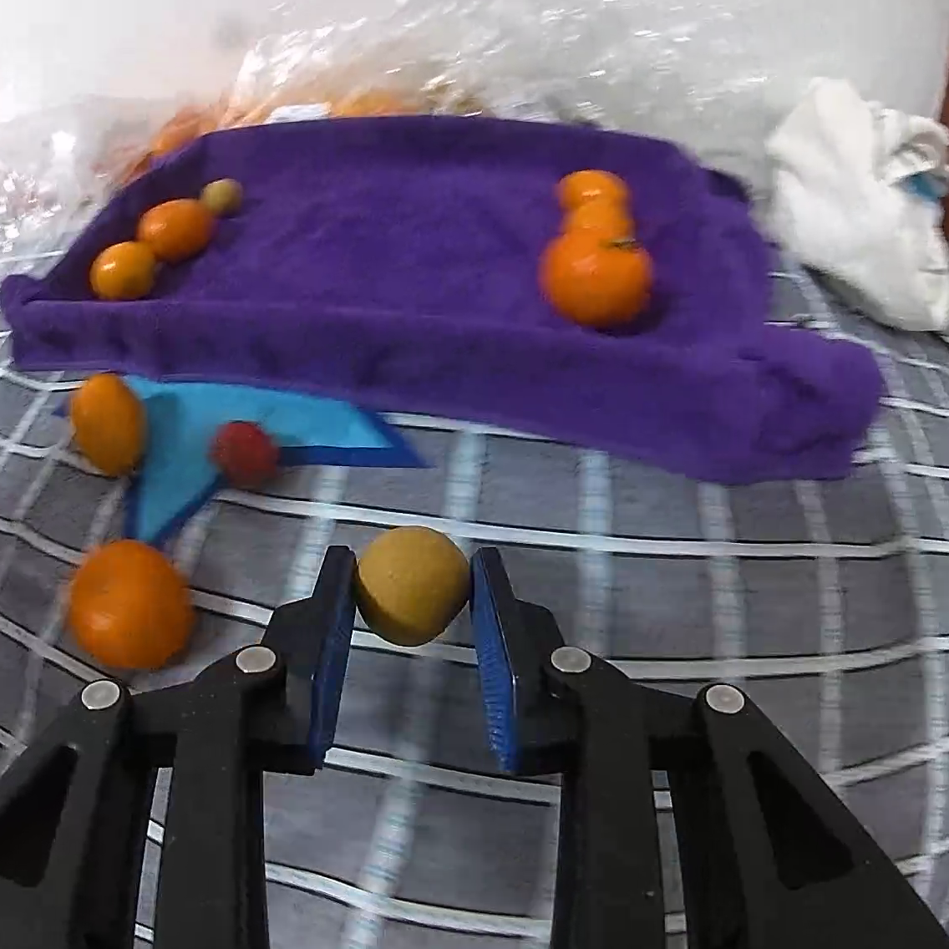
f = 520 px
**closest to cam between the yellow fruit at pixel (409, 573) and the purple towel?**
The yellow fruit

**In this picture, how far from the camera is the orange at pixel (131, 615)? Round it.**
0.12 metres

